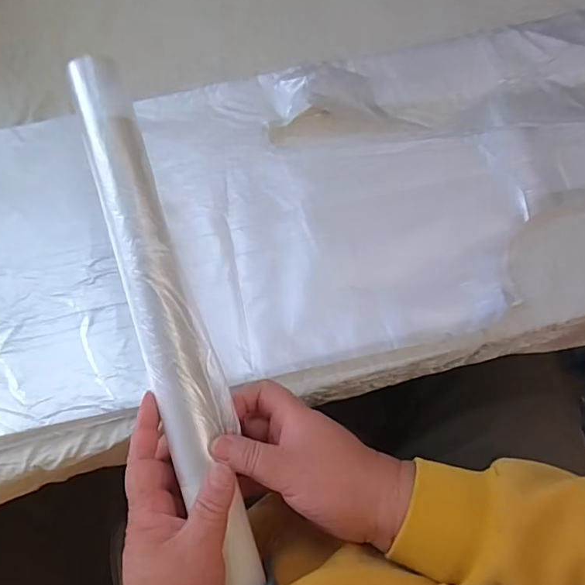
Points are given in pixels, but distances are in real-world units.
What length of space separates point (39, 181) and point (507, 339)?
447 mm

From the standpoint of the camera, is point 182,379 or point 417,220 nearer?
point 182,379

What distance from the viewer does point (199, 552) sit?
0.288m

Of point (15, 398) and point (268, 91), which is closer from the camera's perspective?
point (15, 398)

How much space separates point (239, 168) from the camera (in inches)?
19.35

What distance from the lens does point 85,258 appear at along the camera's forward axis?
441 mm

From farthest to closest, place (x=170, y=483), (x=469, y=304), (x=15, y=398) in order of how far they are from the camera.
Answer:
1. (x=469, y=304)
2. (x=15, y=398)
3. (x=170, y=483)

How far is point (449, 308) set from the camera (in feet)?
1.433

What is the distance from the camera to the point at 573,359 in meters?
0.795

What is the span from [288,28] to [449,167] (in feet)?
0.770

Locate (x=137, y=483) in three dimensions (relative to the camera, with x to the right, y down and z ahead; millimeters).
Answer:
(-103, 126, 312)

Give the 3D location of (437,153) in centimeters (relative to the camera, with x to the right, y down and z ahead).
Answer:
(13.1, -12.6, 50.1)

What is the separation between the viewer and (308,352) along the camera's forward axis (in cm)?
41.9

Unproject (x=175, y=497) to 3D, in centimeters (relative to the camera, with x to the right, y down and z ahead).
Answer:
(-8.1, 14.2, 32.8)

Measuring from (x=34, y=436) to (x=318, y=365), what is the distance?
0.777 ft

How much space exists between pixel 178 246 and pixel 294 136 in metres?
0.161

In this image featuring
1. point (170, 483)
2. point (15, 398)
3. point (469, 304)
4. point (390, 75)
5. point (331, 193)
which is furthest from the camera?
point (390, 75)

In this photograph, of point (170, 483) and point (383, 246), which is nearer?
point (170, 483)

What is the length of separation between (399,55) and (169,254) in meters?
0.347

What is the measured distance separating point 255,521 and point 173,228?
0.264 m

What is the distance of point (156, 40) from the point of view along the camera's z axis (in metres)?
0.552

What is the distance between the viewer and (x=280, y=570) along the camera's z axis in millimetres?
347

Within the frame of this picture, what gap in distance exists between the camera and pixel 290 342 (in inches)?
16.57
